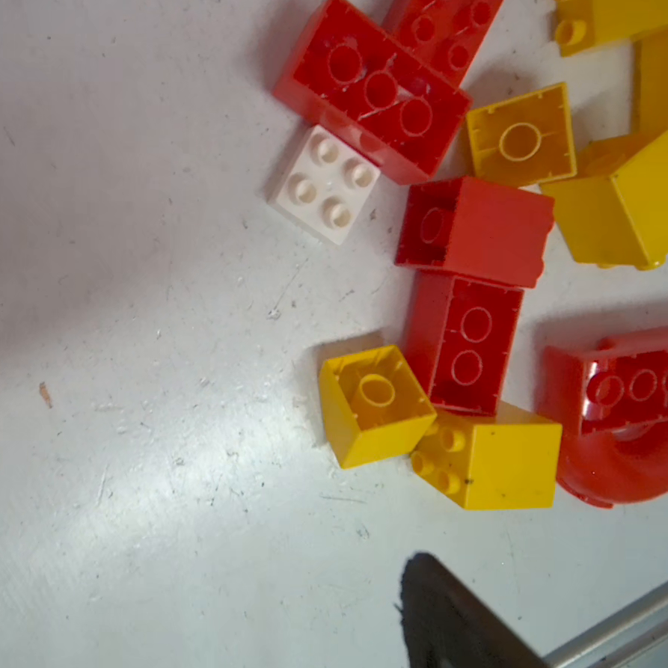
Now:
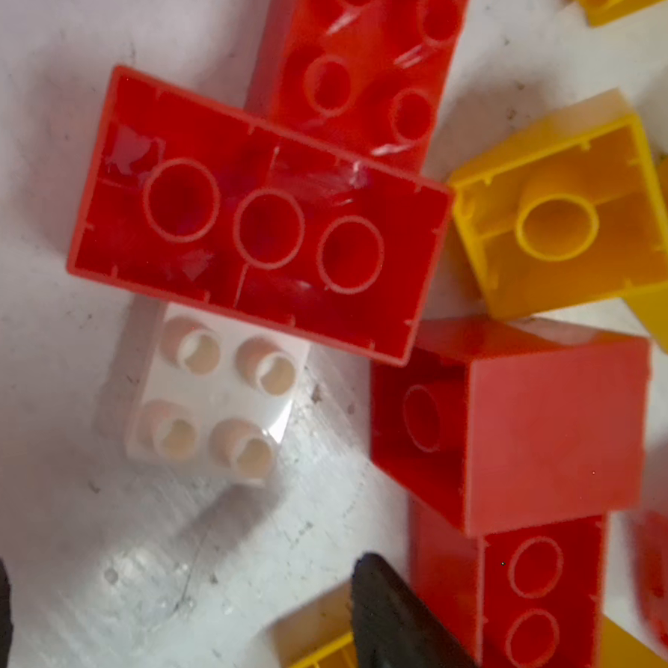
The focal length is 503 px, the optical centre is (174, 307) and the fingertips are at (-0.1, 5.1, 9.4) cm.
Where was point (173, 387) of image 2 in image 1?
[310, 168]
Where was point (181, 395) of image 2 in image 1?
[313, 174]
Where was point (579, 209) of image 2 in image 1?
[532, 132]
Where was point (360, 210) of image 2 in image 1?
[424, 96]
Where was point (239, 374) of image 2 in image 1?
[345, 173]
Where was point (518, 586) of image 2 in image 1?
[465, 332]
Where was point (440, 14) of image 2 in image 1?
[481, 12]
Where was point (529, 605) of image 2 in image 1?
[469, 346]
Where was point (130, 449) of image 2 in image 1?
[278, 200]
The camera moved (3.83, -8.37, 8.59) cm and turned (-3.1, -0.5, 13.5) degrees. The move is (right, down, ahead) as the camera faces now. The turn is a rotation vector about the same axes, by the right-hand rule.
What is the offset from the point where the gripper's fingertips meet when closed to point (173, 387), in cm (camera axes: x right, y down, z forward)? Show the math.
In image 1: (310, 168)
Lens distortion: small, but non-square pixels can throw off triangulation
Depth by eye ≈ 10.0 cm
Right of the camera = (x - centre x) × depth / focal length = (173 - 174) × 10.0 / 503 = 0.0 cm
Down from the camera = (y - centre y) × depth / focal length = (387 - 307) × 10.0 / 503 = 1.6 cm
From the fingertips = (right, down, depth) - fingertips = (0.0, 1.6, 10.0) - (-0.1, 5.1, 9.4) = (0.1, -3.5, 0.6) cm
Would closing now pinch that exact spot? no
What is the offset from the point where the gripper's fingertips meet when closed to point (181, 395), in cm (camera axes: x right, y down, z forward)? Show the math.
In image 1: (313, 174)
Lens distortion: small, but non-square pixels can throw off triangulation
Depth by eye ≈ 10.1 cm
Right of the camera = (x - centre x) × depth / focal length = (181 - 174) × 10.1 / 503 = 0.1 cm
Down from the camera = (y - centre y) × depth / focal length = (395 - 307) × 10.1 / 503 = 1.8 cm
From the fingertips = (right, down, depth) - fingertips = (0.1, 1.8, 10.1) - (-0.1, 5.1, 9.4) = (0.2, -3.3, 0.7) cm
Would closing now pinch that exact spot? no
